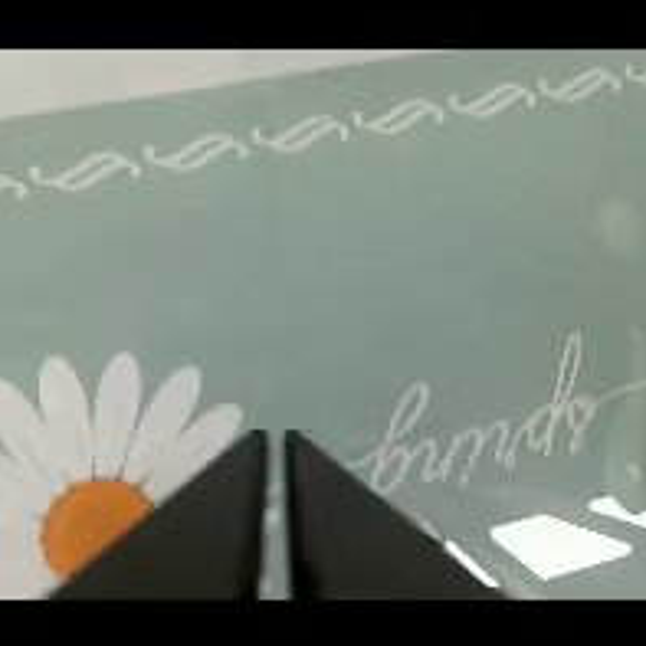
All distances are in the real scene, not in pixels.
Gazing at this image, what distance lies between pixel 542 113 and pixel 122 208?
0.153 metres

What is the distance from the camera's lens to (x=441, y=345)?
290mm

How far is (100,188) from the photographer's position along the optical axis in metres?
0.245

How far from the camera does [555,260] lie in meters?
0.299

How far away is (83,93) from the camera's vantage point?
0.238 meters

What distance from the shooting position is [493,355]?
297 mm

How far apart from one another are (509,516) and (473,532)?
0.053 ft

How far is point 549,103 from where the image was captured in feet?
0.946

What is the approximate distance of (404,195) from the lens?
27.7 cm

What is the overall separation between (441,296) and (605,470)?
0.103 meters

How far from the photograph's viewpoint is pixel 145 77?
243mm

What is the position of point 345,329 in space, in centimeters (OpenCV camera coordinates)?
(0.8, 0.2, 27.7)

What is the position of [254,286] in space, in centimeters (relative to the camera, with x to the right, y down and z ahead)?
(-2.3, -1.2, 26.5)

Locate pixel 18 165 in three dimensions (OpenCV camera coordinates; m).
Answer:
(-0.092, -0.048, 0.235)

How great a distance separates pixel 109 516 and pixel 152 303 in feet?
0.241

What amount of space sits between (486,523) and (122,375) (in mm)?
151

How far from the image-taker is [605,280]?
0.307m
